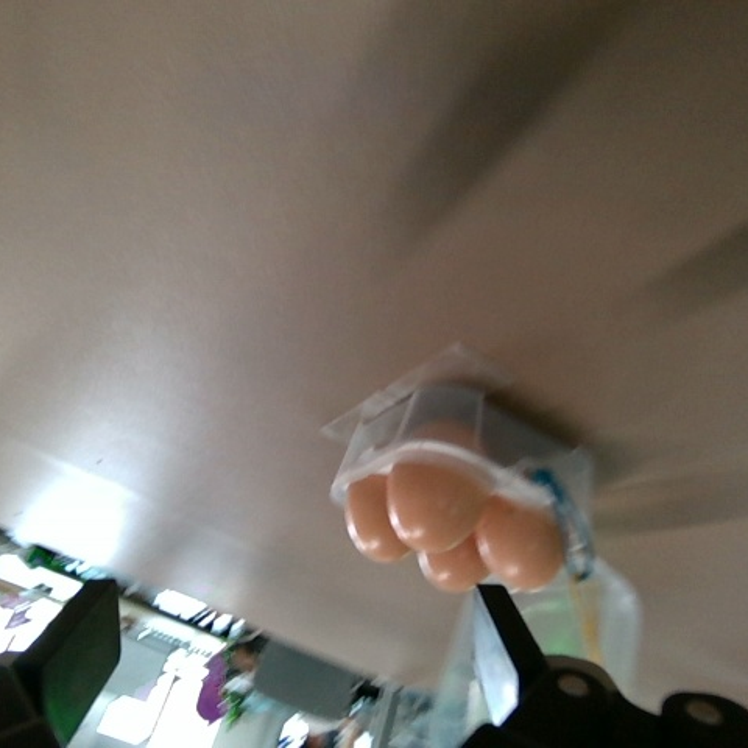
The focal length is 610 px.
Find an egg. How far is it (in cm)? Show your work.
Position in the image: (366, 521)
Opposite edges: (359, 481), (385, 561)
Size in pixels = √((385 - 359)² + (561 - 481)²) = 84 px
Physical size ≈ 3.9 cm
Depth = focal length × physical size / size in pixels = 610 × 3.9 / 84 = 28.3 cm
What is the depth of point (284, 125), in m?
0.17
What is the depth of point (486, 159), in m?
0.16
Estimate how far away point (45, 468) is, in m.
0.66
